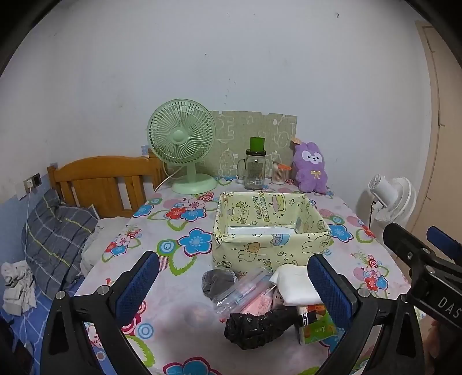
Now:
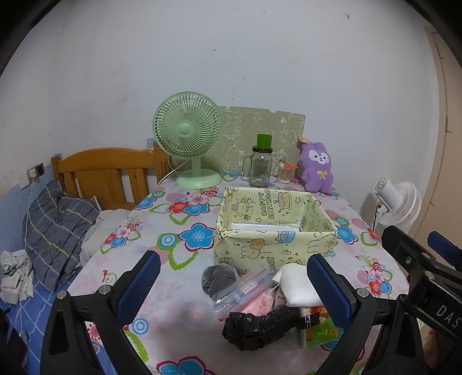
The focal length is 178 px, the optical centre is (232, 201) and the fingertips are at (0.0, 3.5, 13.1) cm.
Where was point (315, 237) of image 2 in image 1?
[309, 238]
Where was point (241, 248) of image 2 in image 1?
[238, 252]
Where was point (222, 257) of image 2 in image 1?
[220, 261]
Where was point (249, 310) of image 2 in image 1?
[248, 311]
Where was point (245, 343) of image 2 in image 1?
[246, 342]
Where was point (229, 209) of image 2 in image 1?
[225, 214]
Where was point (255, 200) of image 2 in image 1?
[250, 204]
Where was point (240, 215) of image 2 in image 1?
[236, 219]
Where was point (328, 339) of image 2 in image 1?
[326, 335]
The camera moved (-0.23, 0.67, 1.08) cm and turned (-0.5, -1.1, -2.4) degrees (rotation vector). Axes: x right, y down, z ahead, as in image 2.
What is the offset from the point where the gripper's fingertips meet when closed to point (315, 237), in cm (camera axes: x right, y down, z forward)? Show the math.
Same point in image 1: (309, 238)
Lens distortion: small
Corrected for the turn = (309, 238) rotated by (0.5, 1.1, 2.4) degrees = (311, 240)
Disparity in x = 311 − 315 = -4 px, too small to triangulate
Depth by eye ≈ 24.4 cm
Right of the camera ≈ 12.5 cm
Down from the camera ≈ 5.4 cm
Offset = (right, down, depth) − fingertips = (12.5, 5.4, 24.4) − (0.0, 3.5, 13.1) = (12.5, 1.9, 11.3) cm
If I closed now, would that point be between the fingertips? no
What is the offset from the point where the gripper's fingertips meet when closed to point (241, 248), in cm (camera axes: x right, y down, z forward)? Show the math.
Same point in image 1: (238, 252)
Lens distortion: small
Corrected for the turn = (238, 252) rotated by (0.5, 1.1, 2.4) degrees = (239, 251)
Disparity in y = 251 − 248 = 3 px, too small to triangulate
Depth by eye ≈ 25.7 cm
Right of the camera ≈ 1.3 cm
Down from the camera ≈ 7.0 cm
Offset = (right, down, depth) − fingertips = (1.3, 7.0, 25.7) − (0.0, 3.5, 13.1) = (1.3, 3.5, 12.6) cm
If I closed now, would that point be between the fingertips? no
